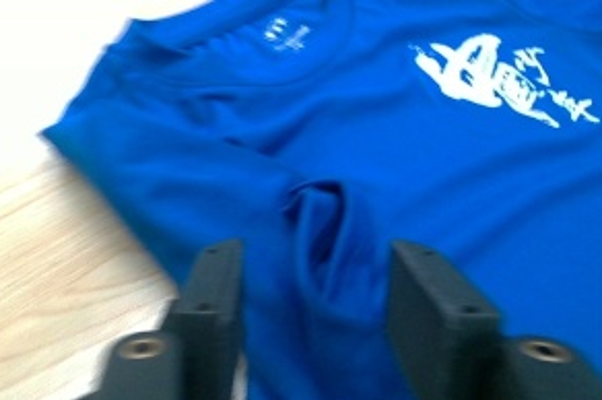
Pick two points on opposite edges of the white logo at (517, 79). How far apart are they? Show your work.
Real size ≈ 9.7 cm
Edge pixels: (410, 48), (592, 101)
Size in pixels = √((592 − 410)² + (101 − 48)²) = 190 px
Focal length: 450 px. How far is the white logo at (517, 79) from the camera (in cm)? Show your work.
Depth = focal length × real size ÷ size in pixels = 450 × 9.7 ÷ 190 = 23.0 cm
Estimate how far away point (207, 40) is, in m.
0.215
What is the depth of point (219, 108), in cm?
18.9
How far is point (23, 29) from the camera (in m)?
0.207
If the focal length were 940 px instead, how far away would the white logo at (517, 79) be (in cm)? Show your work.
Depth = focal length × real size ÷ size in pixels = 940 × 9.7 ÷ 190 = 48.0 cm
